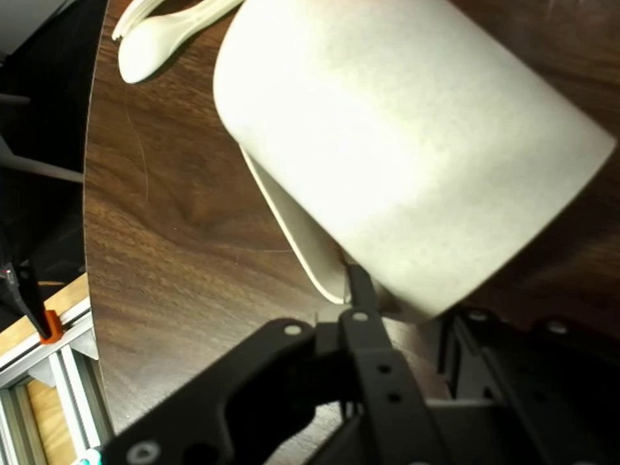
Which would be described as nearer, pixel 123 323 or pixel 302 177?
pixel 302 177

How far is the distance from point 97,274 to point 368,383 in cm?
21.5

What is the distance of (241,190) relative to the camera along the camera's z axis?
23.5 centimetres

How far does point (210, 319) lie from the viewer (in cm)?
23.2

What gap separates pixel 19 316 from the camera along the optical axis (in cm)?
164.4

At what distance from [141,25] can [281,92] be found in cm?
16.4

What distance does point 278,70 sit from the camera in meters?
0.14

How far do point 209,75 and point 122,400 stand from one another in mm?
177

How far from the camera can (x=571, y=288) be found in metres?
0.17

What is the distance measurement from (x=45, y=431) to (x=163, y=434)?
59.6cm

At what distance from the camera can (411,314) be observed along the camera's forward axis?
0.15 m

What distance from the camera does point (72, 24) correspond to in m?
1.73

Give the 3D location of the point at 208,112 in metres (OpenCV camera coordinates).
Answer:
(-0.054, -0.063, 0.250)

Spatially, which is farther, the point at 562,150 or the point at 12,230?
the point at 12,230

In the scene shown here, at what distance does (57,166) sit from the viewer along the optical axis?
1.67 meters

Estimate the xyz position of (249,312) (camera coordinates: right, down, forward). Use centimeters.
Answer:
(-2.9, 3.8, 22.4)

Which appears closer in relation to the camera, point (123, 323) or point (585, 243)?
point (585, 243)

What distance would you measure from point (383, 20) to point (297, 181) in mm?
54

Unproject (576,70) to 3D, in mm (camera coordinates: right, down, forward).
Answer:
(103, -63, 183)

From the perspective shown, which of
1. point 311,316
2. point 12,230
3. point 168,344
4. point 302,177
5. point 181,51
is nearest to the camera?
point 302,177

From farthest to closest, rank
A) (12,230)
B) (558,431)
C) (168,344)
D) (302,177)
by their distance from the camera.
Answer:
1. (12,230)
2. (168,344)
3. (302,177)
4. (558,431)

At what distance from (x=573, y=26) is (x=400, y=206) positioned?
0.387 feet

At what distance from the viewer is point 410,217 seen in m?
0.13
